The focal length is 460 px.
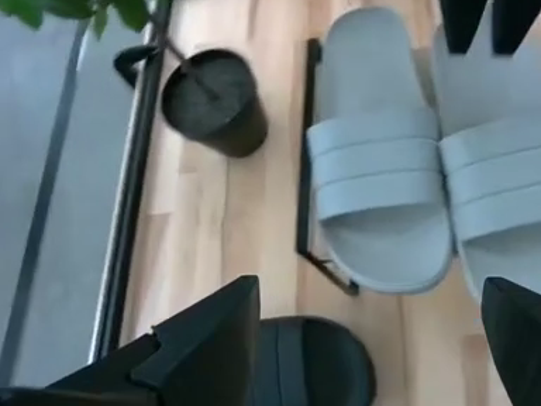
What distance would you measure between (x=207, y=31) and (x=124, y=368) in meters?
0.737

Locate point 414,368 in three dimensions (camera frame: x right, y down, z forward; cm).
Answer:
(14.7, 16.9, 44.6)

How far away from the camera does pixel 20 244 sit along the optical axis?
2.021 metres

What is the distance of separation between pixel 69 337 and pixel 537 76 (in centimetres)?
179.0

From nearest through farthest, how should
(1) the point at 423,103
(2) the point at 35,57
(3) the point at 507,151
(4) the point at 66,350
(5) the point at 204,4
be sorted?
(3) the point at 507,151 → (1) the point at 423,103 → (5) the point at 204,4 → (4) the point at 66,350 → (2) the point at 35,57

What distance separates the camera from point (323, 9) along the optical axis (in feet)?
2.196

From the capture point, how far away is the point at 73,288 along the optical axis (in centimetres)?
182.6

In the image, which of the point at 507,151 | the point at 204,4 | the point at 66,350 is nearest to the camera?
the point at 507,151

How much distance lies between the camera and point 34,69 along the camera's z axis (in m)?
2.428

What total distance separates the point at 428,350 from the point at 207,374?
1.408ft

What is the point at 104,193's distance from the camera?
1.947m

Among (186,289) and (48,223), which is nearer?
(186,289)

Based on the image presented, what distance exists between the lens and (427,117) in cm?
31.7

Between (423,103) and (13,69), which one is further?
(13,69)

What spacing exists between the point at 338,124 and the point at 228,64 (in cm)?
27.9

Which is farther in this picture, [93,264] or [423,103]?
[93,264]

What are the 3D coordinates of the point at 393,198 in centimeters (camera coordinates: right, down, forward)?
(8.5, -0.3, 30.7)

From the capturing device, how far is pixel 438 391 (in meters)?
0.430

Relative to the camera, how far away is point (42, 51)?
96.81 inches

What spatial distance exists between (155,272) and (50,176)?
1710 mm

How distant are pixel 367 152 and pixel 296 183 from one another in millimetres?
259

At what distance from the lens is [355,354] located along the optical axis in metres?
0.443

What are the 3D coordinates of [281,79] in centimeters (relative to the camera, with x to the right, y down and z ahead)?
(1.7, -17.3, 65.0)
